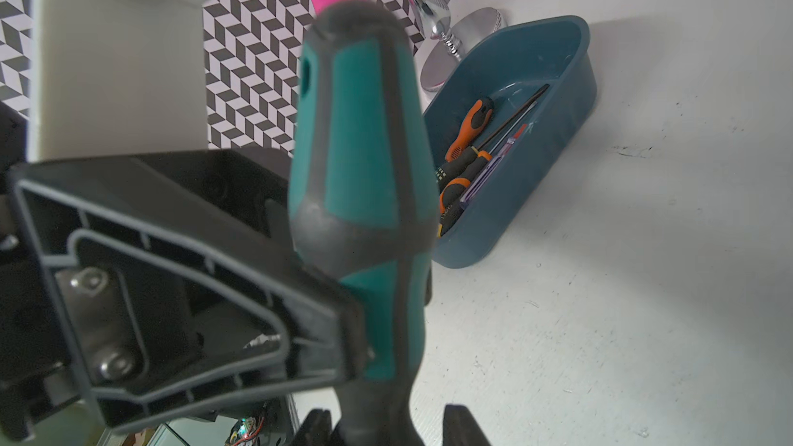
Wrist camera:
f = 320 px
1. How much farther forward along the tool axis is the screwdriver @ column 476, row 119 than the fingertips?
About 321 mm, forward only.
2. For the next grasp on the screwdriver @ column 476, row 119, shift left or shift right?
Going by the photo, right.
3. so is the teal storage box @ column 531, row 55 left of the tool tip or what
No.
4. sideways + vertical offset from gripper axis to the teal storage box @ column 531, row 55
It's 168 mm to the right and 92 mm up.
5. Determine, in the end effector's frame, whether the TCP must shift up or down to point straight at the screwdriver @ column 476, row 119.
In the end effector's frame, the vertical direction toward the screwdriver @ column 476, row 119 is up.
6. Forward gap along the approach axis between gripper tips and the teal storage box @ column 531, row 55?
321 mm more.
